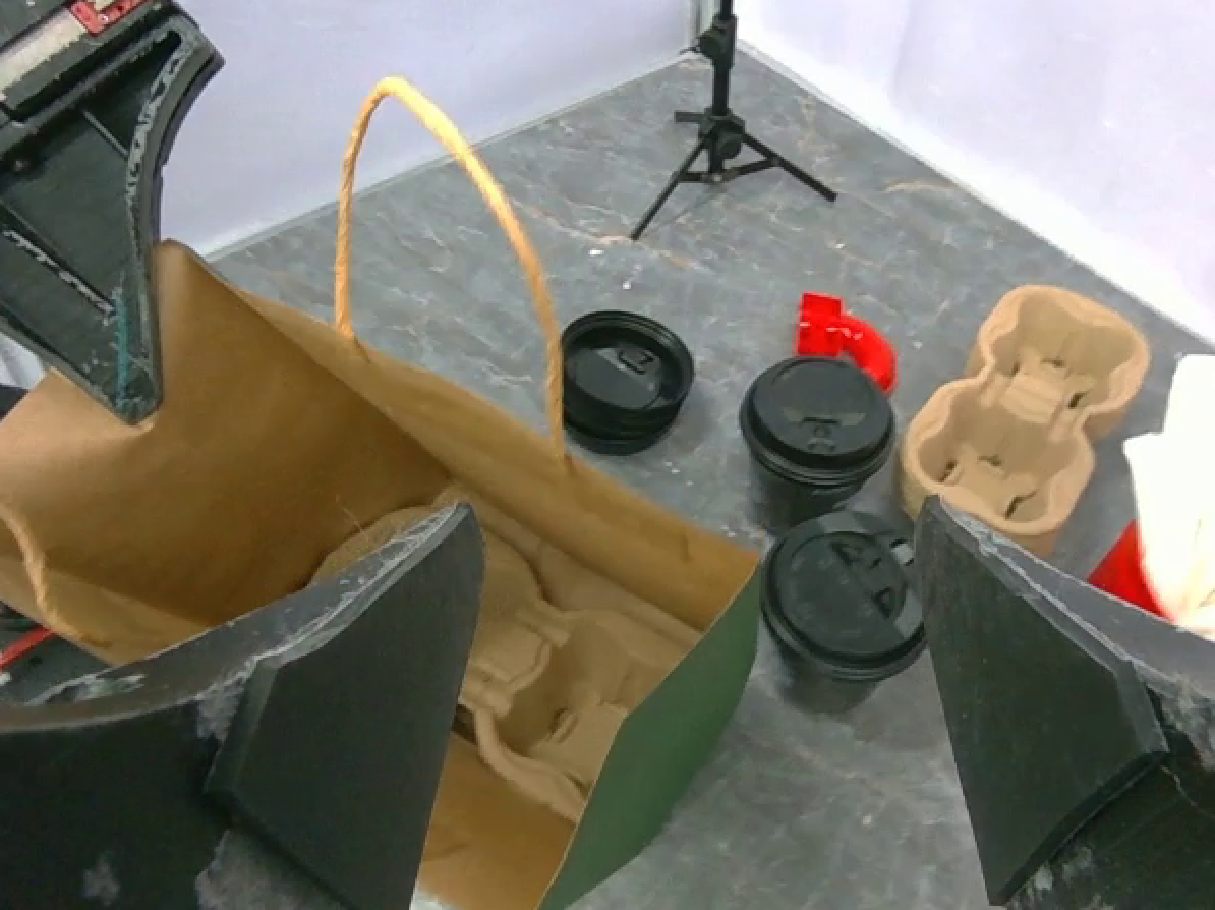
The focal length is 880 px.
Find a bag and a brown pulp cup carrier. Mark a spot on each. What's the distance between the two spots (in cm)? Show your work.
Bag: at (216, 481), depth ≈ 31.5 cm
Brown pulp cup carrier: at (1006, 426), depth ≈ 55.8 cm
Offset in the image plane ≈ 36.8 cm
Depth offset = 55.8 − 31.5 = 24.3 cm
Straight-line distance = √(offset in the image plane² + depth offset²) = √(36.8² + 24.3²) = 44.1 cm
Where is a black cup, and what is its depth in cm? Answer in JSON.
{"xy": [839, 603], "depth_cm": 42.6}
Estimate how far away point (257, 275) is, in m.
0.694
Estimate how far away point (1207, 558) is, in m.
0.391
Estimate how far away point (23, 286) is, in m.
0.253
